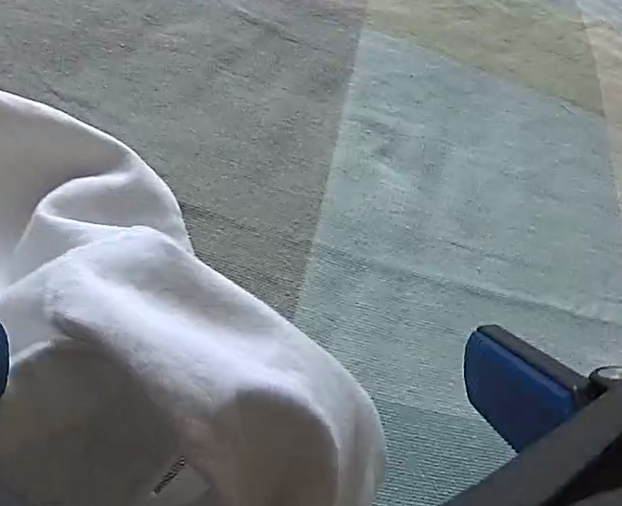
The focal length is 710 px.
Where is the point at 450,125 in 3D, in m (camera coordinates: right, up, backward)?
(0.077, 0.068, -0.380)

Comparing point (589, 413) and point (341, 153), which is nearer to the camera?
point (589, 413)

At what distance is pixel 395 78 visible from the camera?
1.282 ft

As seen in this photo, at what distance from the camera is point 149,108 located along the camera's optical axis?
32.3 cm

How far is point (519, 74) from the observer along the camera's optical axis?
1.418ft

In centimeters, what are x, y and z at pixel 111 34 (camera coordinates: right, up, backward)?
(-10.3, 11.3, -34.8)

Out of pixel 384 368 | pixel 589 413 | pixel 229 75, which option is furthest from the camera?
pixel 229 75

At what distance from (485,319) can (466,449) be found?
6.4 cm

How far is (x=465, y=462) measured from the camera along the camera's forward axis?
0.856 ft

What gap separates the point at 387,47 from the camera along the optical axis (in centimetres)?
40.6

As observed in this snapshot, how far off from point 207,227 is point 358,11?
20.2cm

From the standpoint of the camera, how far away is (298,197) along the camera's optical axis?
1.039ft

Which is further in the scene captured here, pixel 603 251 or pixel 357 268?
pixel 603 251

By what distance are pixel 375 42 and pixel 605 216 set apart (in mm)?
167

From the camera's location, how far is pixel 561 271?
13.28 inches

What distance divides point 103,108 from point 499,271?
0.651 feet

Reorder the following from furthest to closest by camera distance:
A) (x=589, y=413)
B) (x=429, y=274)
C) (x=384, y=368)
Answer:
(x=429, y=274) → (x=384, y=368) → (x=589, y=413)

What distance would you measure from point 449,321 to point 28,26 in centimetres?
25.2

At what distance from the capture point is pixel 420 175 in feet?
1.143

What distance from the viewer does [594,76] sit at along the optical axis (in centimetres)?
46.0

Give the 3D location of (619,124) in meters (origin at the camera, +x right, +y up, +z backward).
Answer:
(0.204, 0.079, -0.433)

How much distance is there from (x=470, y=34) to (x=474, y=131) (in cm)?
9.9

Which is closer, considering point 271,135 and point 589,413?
point 589,413
